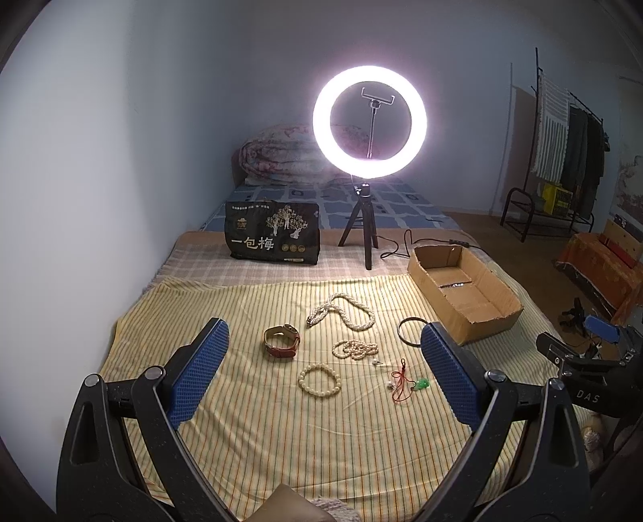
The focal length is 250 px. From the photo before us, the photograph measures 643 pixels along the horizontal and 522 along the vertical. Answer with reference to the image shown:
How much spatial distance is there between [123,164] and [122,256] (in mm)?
193

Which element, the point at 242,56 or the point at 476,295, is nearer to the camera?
the point at 476,295

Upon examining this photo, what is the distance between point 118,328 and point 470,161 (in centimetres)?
235.3

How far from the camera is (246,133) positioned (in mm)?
1405

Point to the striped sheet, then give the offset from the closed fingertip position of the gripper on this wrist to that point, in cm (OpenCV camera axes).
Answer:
(281, 450), offset (-5.0, 21.1, 10.4)

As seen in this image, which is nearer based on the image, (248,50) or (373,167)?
(373,167)

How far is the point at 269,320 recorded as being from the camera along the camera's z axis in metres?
0.44

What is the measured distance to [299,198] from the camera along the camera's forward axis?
1073 mm

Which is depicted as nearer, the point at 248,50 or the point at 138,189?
the point at 138,189

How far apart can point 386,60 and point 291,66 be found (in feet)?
2.15

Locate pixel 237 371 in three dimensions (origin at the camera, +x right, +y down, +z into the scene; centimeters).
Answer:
(-13.0, 18.1, 33.5)

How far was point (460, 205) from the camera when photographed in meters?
1.95

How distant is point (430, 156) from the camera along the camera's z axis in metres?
1.72

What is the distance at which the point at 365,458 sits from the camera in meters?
0.23

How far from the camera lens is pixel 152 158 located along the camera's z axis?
18.88 inches

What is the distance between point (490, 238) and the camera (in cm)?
154.1

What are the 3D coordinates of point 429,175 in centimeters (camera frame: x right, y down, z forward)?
(86.5, -63.0, 180.5)

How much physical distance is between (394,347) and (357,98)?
49.2 cm
